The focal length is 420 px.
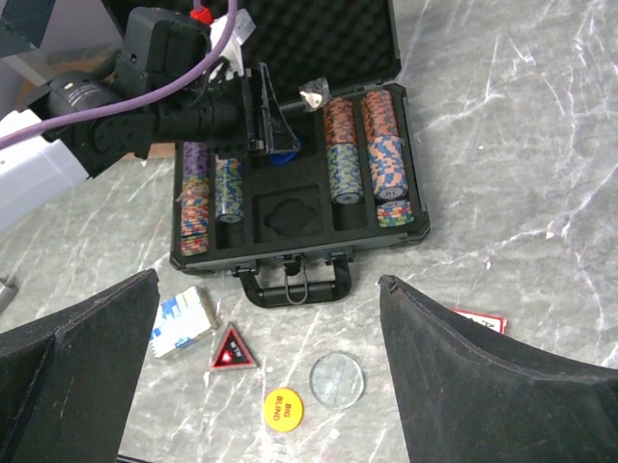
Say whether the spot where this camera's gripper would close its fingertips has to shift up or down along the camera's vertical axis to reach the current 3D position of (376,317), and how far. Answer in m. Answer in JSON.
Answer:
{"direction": "down", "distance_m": 0.086}

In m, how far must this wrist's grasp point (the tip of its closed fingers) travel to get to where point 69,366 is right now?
0.073

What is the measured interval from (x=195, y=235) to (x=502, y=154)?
40.2 cm

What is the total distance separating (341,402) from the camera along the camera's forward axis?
1.610 ft

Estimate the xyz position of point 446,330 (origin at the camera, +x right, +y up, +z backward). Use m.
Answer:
(0.030, -0.022, -0.094)

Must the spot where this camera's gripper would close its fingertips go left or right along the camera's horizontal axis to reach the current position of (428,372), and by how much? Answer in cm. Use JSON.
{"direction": "right", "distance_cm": 4.4}

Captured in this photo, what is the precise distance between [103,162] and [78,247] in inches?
15.25

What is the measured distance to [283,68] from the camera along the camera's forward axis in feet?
1.842

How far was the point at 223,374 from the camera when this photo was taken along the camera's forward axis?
1.769 ft

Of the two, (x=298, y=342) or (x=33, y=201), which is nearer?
(x=33, y=201)

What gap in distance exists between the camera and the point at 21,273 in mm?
681

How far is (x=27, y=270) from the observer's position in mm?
680

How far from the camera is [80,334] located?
0.091 meters

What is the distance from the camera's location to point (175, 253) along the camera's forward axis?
55.3 cm

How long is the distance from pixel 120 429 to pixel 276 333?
1.403 feet

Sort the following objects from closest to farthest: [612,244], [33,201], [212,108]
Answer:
[33,201] < [212,108] < [612,244]

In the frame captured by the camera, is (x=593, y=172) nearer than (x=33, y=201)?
No

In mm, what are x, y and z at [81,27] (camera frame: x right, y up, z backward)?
(-450, 404, -791)

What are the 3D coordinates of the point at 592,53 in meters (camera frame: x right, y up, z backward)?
(0.356, 0.225, -0.547)

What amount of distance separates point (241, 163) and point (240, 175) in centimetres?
1.8

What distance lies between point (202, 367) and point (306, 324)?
0.503 ft

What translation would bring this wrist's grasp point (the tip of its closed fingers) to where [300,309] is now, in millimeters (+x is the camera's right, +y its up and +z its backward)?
(4, -82, -391)

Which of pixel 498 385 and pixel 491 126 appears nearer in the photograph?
pixel 498 385

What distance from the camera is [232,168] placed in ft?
1.817

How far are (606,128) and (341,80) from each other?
323 mm

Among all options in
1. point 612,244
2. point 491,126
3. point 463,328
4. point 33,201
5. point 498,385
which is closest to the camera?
point 498,385

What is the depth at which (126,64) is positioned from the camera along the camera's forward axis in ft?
1.179
